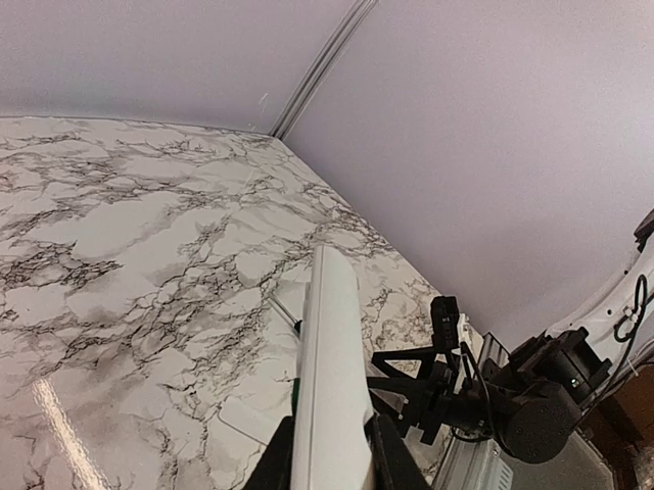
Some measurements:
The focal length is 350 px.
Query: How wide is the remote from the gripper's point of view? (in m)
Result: 0.024 m
